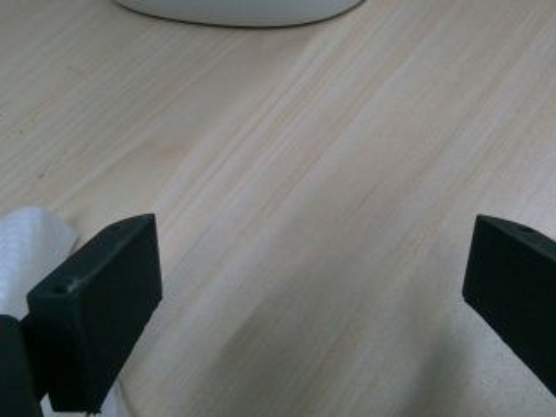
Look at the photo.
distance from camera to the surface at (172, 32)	20.2 cm
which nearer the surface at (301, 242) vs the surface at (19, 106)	the surface at (301, 242)
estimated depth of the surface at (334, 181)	14.4 cm
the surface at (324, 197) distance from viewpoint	14.1 cm
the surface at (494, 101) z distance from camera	15.2 cm
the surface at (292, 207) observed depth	14.1 cm
